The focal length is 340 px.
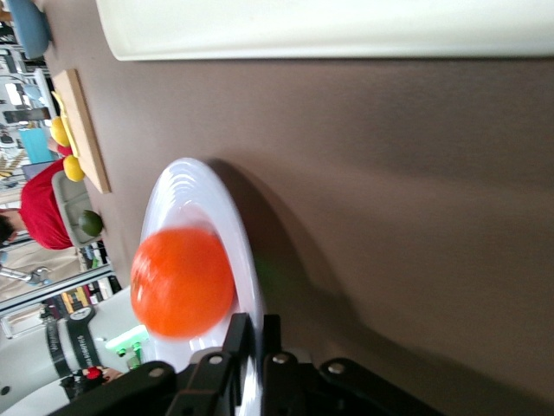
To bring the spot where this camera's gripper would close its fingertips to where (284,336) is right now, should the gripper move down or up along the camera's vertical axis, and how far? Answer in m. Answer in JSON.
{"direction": "down", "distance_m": 0.020}

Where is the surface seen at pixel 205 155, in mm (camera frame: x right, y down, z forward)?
(-51, -38, 234)

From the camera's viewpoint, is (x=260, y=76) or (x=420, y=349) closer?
(x=420, y=349)

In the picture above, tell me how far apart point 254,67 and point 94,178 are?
0.682 meters

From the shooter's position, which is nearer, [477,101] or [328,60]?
[477,101]

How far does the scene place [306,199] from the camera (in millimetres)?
154

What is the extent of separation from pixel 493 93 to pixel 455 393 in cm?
9.9

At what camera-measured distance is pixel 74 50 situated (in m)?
0.558

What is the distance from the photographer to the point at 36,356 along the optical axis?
2.030 feet

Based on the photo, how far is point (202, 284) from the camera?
0.624 feet

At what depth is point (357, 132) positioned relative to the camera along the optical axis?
0.391 feet

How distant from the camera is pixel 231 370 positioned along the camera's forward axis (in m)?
0.113

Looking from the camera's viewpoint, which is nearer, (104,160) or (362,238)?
(362,238)

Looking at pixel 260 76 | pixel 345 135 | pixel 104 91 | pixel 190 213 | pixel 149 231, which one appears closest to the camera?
pixel 345 135

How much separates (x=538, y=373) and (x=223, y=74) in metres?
0.181

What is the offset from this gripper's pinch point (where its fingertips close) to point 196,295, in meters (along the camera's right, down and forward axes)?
(-0.036, -0.011, 0.025)

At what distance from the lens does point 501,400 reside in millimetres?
103

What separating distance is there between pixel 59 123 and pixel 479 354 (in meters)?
1.107

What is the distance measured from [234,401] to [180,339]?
0.294 ft

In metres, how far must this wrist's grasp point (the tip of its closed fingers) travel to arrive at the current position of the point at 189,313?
0.047

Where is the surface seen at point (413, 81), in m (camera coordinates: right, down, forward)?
(0.039, -0.037, 0.096)

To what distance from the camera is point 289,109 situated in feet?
0.477

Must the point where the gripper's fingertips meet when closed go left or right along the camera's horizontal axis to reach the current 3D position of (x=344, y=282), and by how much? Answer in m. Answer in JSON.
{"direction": "right", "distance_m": 0.040}

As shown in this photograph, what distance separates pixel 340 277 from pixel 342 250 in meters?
0.014

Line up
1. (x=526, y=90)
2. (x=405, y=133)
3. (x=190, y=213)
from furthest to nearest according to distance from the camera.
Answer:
(x=190, y=213)
(x=405, y=133)
(x=526, y=90)

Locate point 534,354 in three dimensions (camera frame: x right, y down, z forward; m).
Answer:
(0.070, 0.039, 0.091)

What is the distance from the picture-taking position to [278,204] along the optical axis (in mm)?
175
